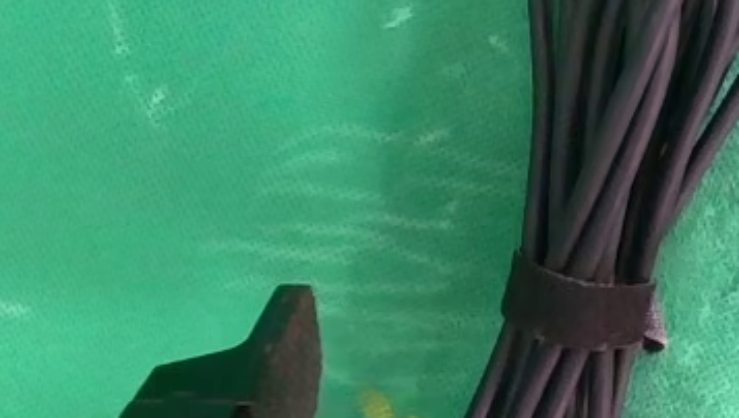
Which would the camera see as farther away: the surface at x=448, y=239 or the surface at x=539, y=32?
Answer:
surface at x=448, y=239
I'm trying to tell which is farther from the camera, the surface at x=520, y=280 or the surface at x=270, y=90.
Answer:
surface at x=270, y=90
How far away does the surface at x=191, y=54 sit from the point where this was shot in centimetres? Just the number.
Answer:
17.4
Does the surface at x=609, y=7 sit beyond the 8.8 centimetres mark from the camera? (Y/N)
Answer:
Y
